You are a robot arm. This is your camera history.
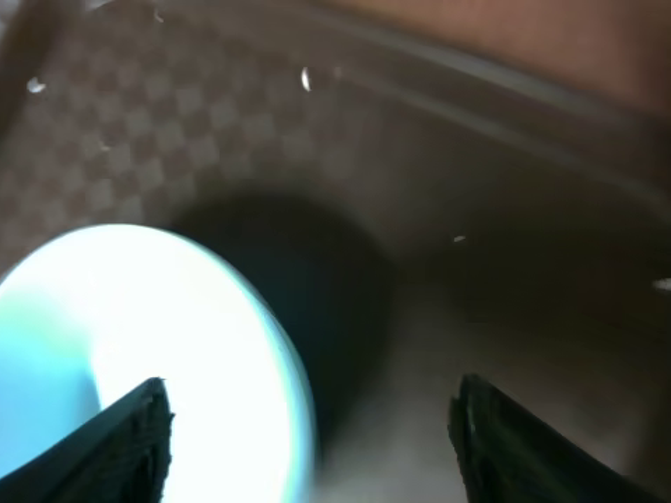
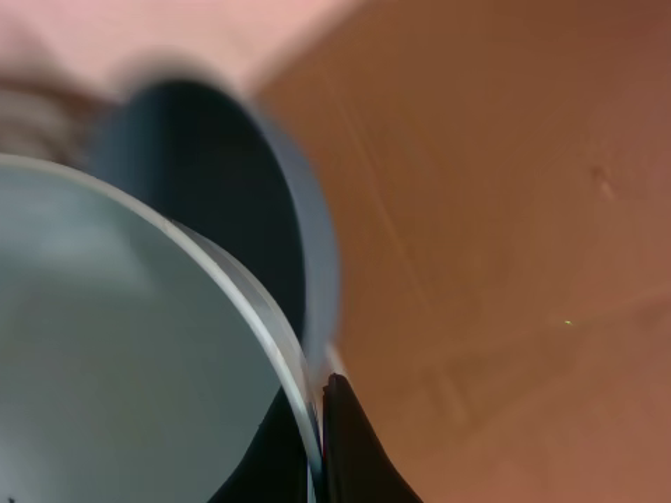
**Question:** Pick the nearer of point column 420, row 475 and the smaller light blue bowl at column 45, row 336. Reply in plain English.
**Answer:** The smaller light blue bowl at column 45, row 336 is nearer.

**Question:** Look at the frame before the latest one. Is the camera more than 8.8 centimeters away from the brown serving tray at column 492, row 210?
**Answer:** Yep.

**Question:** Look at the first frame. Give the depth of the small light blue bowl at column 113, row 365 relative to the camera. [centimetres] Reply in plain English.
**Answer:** 15.1 centimeters from the camera.

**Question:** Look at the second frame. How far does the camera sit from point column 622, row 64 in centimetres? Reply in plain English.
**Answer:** Point column 622, row 64 sits about 39.2 centimeters away.

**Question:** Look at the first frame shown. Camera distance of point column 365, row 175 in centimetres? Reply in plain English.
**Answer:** 16.2 centimeters.

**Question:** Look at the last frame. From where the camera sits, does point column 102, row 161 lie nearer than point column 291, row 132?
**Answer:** Yep.

